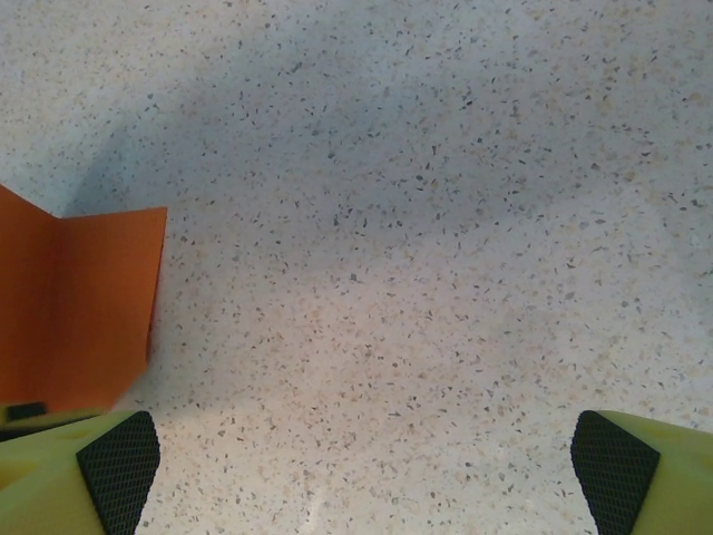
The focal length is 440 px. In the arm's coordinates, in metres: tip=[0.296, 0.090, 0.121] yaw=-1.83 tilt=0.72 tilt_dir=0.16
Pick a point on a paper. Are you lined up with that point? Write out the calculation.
Paper: at (77, 312)
Spot straight below the gripper: (447, 391)
Gap right in the image ~ -0.236 m
Gap up in the image ~ 0.044 m
Image right, in the arm's axes = (cos(yaw), sin(yaw)) = (cos(-1.83), sin(-1.83)) = (-0.256, -0.967)
Image up, in the arm's axes = (-sin(yaw), cos(yaw)) = (0.967, -0.256)
Move = gap right * image right + gap up * image up = -0.236 * (-0.256, -0.967) + 0.044 * (0.967, -0.256) = (0.103, 0.217) m
New position = tip + move = (0.296, 0.090) + (0.103, 0.217) = (0.399, 0.307) m
Distance to move = sqrt(0.103**2 + 0.217**2) = 0.240 m
Lined up (within 0.02 m)? 0.240 >= 0.02, so no
